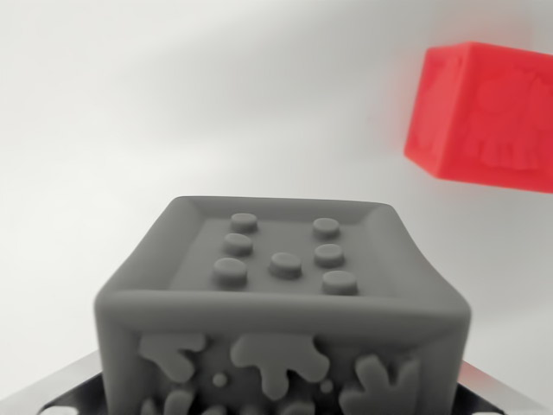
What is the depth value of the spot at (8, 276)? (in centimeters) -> 25.6 centimeters.
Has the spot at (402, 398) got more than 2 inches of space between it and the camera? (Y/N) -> Y.
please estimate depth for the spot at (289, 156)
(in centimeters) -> 23.3 centimeters.
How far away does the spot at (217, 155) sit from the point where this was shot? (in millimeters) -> 233 millimeters.
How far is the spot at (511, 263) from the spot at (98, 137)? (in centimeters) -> 23.7 centimeters.
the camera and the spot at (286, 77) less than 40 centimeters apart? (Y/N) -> Y.
